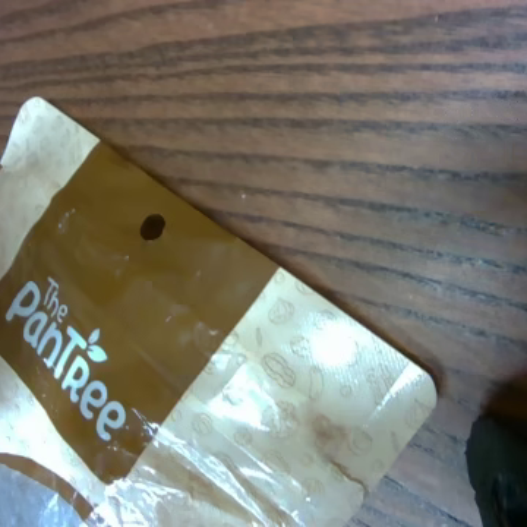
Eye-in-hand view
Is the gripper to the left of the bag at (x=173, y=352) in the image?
no
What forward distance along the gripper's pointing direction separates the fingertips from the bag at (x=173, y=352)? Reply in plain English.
In the pointing direction, the distance still to close between the jaws and the bag at (x=173, y=352) is 0.03 m.
